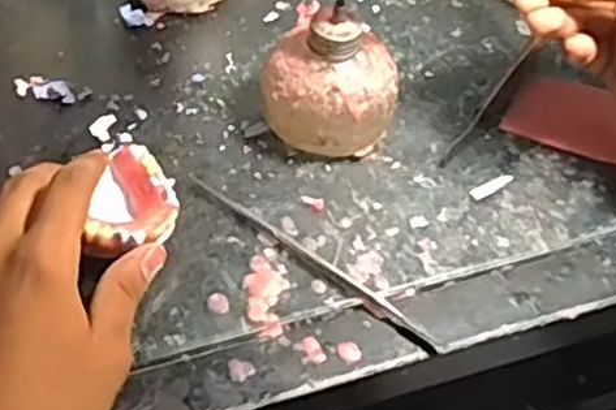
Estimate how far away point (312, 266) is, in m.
0.42
